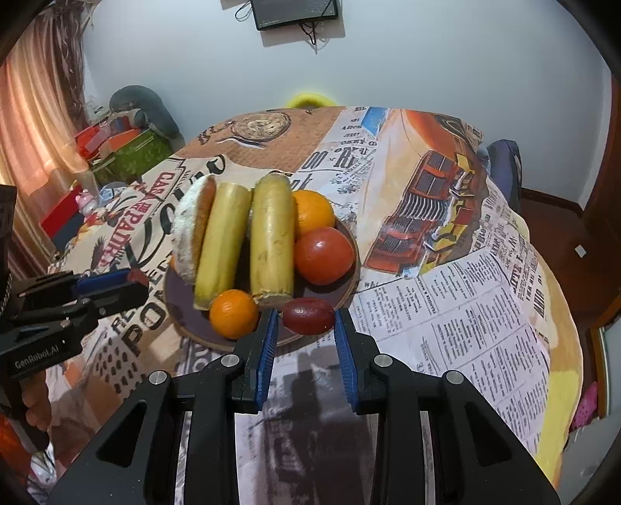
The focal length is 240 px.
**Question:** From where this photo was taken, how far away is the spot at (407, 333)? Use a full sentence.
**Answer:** The range from the camera to the spot at (407, 333) is 0.168 m.

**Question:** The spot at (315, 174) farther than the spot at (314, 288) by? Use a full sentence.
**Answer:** From the viewpoint, the spot at (315, 174) is farther than the spot at (314, 288) by approximately 0.137 m.

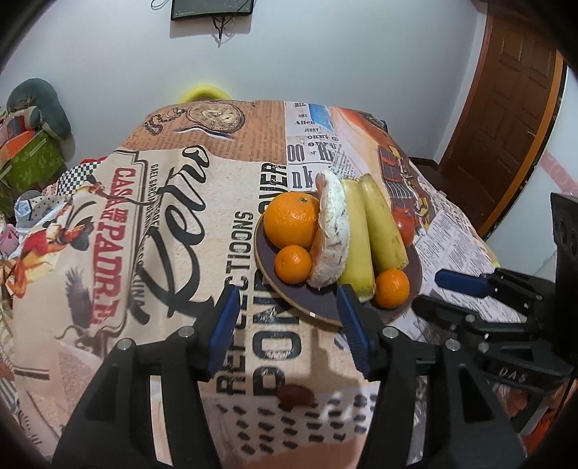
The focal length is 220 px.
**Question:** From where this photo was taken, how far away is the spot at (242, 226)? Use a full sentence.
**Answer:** The range from the camera to the spot at (242, 226) is 0.257 m.

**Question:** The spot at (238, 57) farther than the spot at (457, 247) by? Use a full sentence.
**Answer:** From the viewpoint, the spot at (238, 57) is farther than the spot at (457, 247) by approximately 0.584 m.

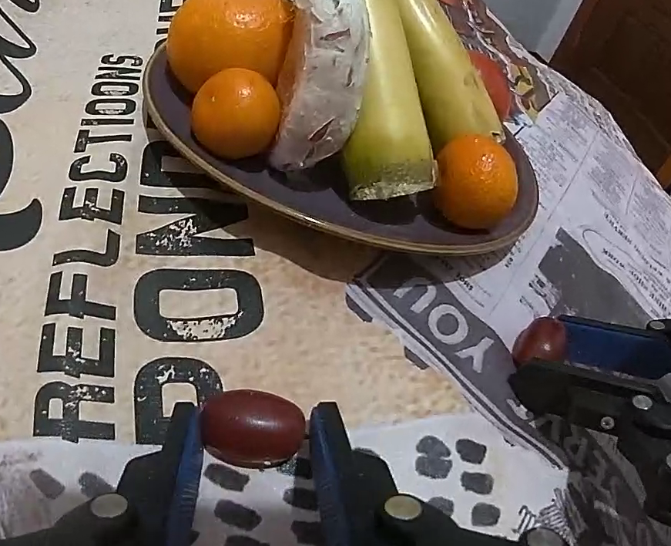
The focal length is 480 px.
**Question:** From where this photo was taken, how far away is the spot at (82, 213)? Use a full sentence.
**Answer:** The range from the camera to the spot at (82, 213) is 0.147 m.

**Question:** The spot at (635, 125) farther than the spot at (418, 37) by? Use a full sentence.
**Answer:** From the viewpoint, the spot at (635, 125) is farther than the spot at (418, 37) by approximately 1.483 m.

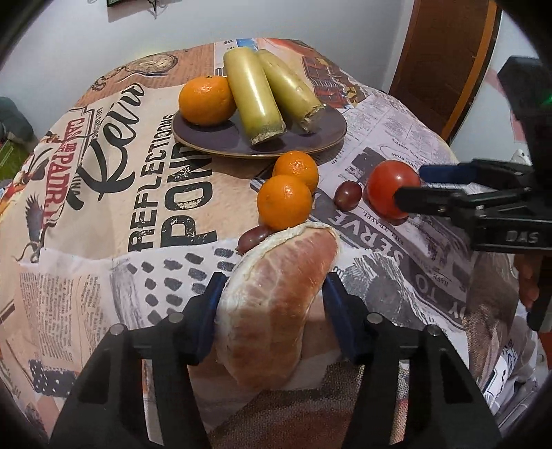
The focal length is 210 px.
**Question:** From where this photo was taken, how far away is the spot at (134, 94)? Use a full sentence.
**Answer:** The range from the camera to the spot at (134, 94) is 0.245 m.

